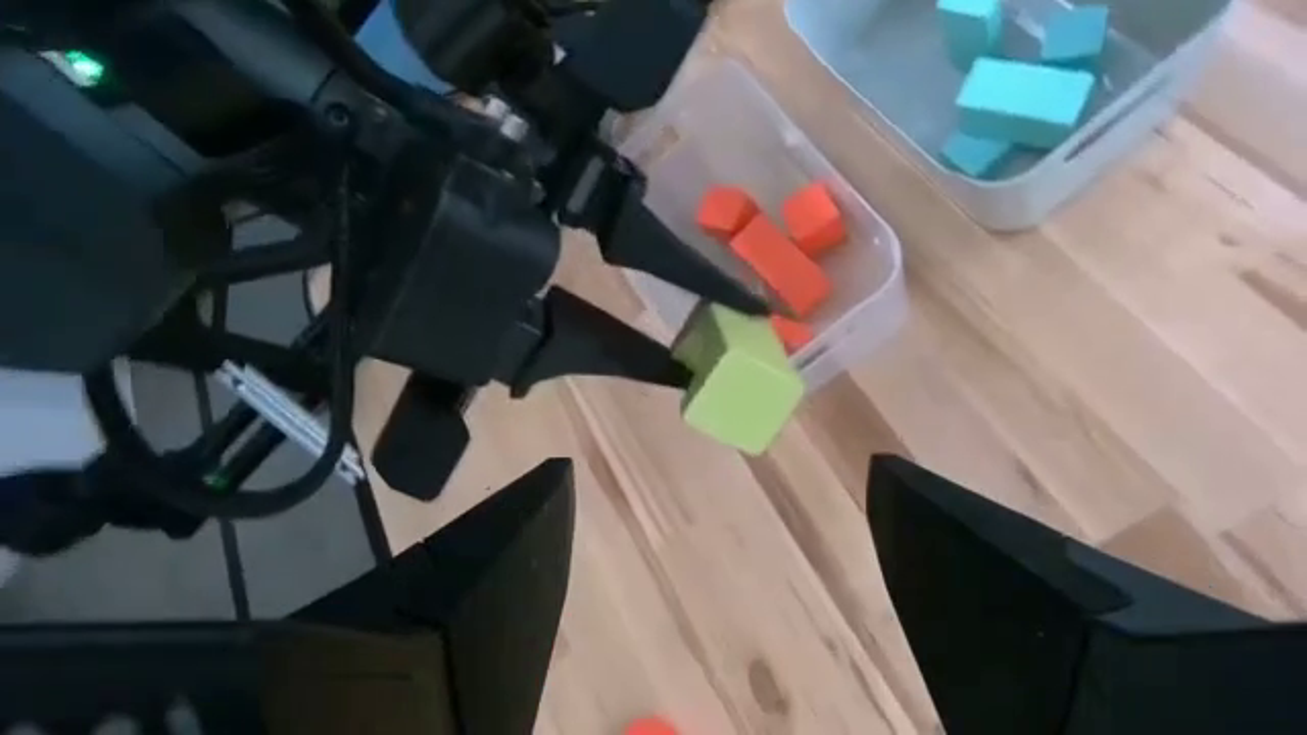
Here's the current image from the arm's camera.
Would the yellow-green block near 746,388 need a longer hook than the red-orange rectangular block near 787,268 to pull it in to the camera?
No
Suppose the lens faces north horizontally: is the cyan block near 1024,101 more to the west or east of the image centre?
East
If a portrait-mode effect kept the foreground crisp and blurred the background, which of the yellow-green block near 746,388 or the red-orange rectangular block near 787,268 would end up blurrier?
The red-orange rectangular block
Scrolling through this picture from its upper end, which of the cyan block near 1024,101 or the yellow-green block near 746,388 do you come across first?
The cyan block
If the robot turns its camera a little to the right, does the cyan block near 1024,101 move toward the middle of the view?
Yes
